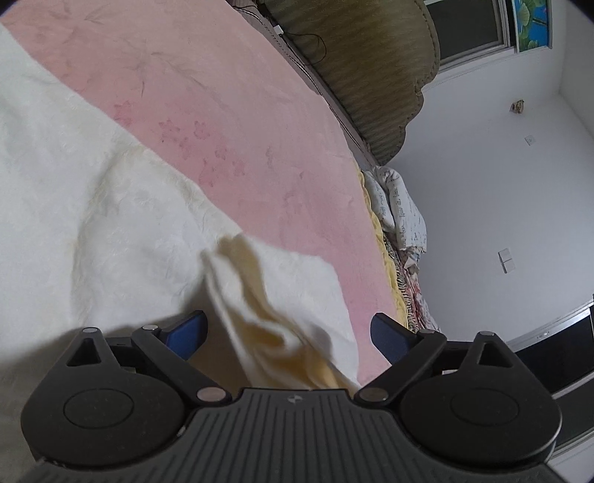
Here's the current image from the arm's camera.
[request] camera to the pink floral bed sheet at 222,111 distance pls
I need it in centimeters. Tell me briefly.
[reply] 25.9 cm, roughly.
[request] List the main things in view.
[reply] A gripper, a white cloth, a pink floral sheet, a padded headboard, bundled fabric, a wall switch and a window are in view.
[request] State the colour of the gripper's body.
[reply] Black
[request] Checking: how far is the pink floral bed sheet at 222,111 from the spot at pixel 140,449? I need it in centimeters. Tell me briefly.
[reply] About 29.2 cm apart.
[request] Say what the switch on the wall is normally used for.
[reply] It is normally used to turn lights or other electrical devices on and off.
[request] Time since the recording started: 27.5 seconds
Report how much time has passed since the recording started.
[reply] 27.5 seconds
